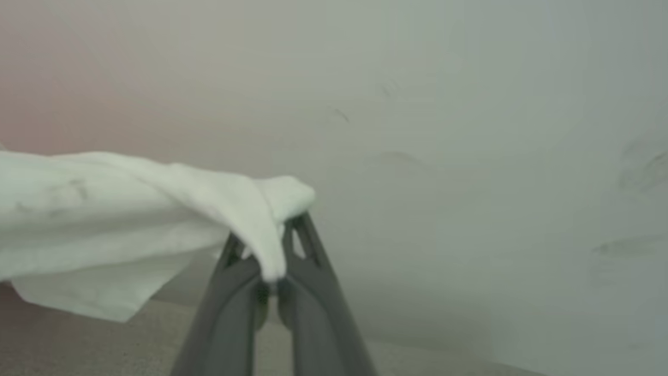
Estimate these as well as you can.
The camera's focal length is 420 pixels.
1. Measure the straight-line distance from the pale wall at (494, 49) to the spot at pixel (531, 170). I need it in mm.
It's about 109 millimetres.
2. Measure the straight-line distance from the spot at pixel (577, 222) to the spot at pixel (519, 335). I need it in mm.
It's about 182 millimetres.
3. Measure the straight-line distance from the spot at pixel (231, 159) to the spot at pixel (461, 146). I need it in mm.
It's about 176 millimetres.
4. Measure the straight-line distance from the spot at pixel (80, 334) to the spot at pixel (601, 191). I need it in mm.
It's about 394 millimetres.
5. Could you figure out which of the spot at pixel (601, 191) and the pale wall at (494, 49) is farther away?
I think the spot at pixel (601, 191).
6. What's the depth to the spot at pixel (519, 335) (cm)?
Roughly 50.3 centimetres.
